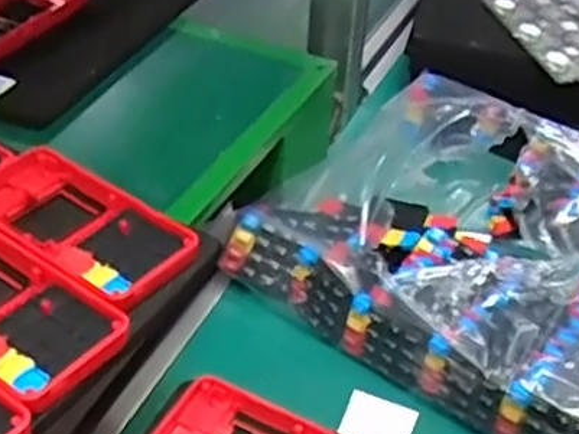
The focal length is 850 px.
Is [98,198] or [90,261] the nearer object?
[90,261]

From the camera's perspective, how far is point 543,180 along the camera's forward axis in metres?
0.643

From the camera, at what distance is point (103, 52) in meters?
0.619

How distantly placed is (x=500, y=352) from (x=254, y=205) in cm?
20.3

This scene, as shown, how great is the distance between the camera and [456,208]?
68.8cm

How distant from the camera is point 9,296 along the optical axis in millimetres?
417

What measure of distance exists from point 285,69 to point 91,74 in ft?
0.455

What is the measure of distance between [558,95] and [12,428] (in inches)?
22.87

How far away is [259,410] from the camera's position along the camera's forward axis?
1.483 feet

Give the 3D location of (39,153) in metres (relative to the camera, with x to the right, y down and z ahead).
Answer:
(-0.140, -0.036, 0.482)

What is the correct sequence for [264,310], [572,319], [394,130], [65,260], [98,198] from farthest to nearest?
[394,130] > [264,310] > [572,319] > [98,198] > [65,260]

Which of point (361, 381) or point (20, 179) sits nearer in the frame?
point (20, 179)

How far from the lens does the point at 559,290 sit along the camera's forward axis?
0.546 m

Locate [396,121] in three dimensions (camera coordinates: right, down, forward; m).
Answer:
(0.092, -0.082, 0.731)

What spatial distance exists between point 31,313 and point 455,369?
9.60 inches

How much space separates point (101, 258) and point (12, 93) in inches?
7.68

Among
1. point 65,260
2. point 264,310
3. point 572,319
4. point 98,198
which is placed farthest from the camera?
point 264,310

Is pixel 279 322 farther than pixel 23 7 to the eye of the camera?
No

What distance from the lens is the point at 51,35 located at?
2.024 feet

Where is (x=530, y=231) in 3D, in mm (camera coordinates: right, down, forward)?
(178, 11, 620)

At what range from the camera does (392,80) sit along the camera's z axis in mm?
789

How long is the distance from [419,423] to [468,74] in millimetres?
380

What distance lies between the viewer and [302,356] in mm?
565
